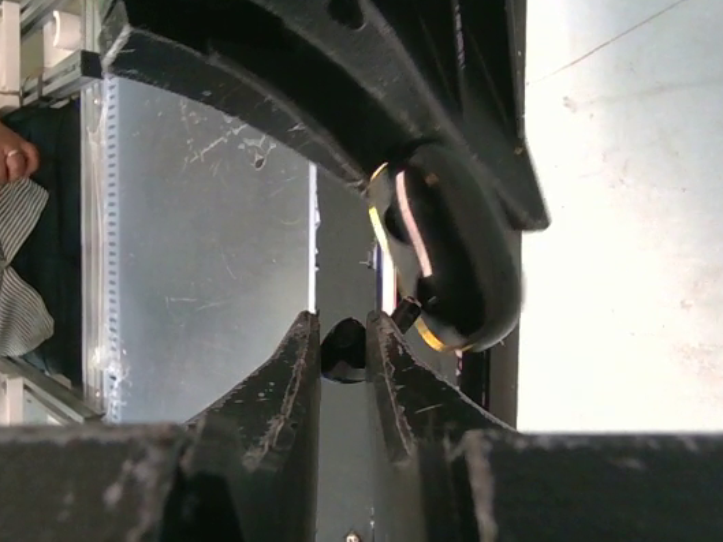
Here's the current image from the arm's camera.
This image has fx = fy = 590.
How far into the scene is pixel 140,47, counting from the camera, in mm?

Around 144 mm.

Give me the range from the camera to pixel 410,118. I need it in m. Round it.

Around 0.15 m.

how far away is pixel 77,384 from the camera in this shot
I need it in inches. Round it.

Around 33 in.

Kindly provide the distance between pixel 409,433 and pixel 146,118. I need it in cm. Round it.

Around 58 cm.

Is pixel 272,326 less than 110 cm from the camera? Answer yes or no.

Yes.

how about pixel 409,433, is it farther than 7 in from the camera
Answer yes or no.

No.

